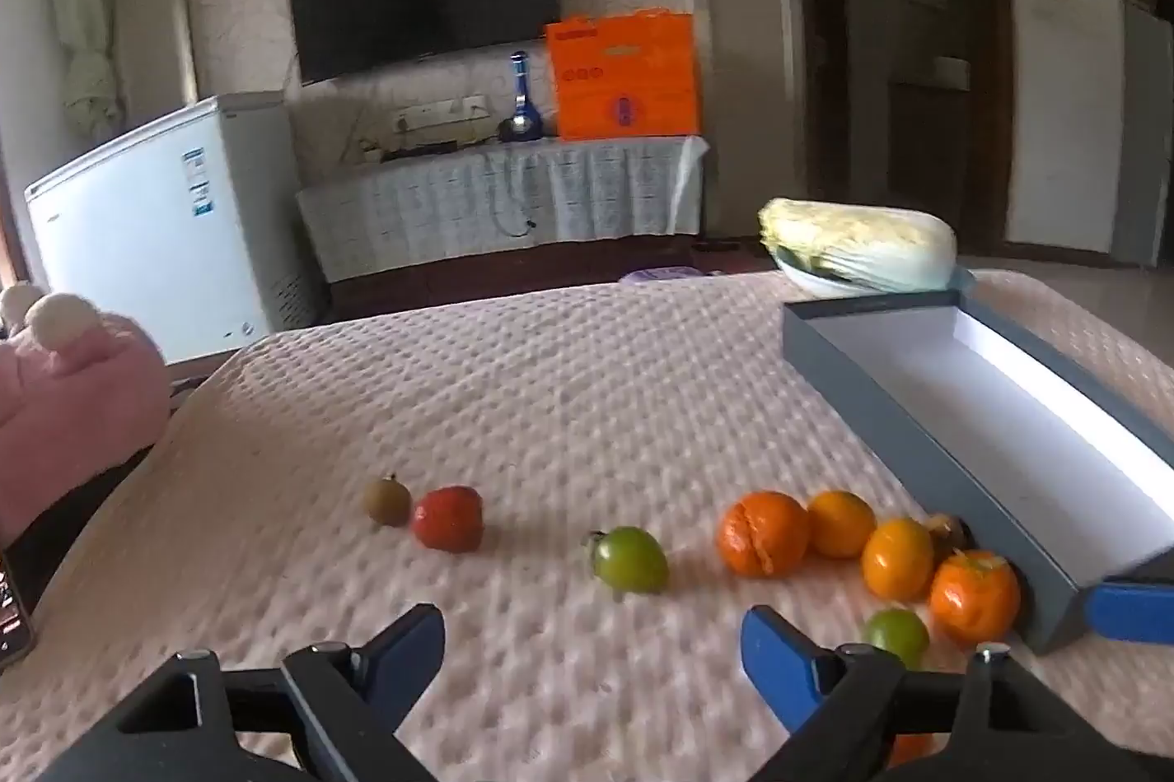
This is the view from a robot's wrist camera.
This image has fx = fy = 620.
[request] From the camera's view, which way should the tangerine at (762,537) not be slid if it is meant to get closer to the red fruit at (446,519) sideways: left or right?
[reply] right
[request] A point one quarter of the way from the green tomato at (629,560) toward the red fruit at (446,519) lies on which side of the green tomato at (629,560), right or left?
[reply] left
